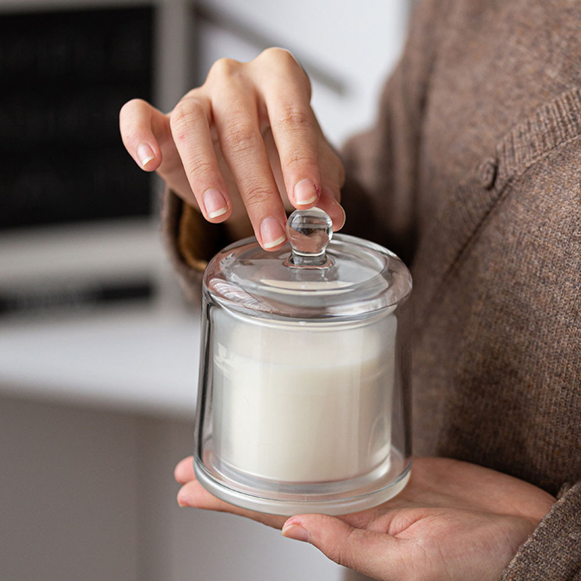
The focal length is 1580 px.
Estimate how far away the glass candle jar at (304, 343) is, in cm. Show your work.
Edges: (306, 209), (306, 513)
True size ~ 13.2 cm
Size in the image = 513 - 209 = 304 px
Distance from the camera = focal length * true size / size in the image = 1580 * 13.2 / 304 = 68.6 cm
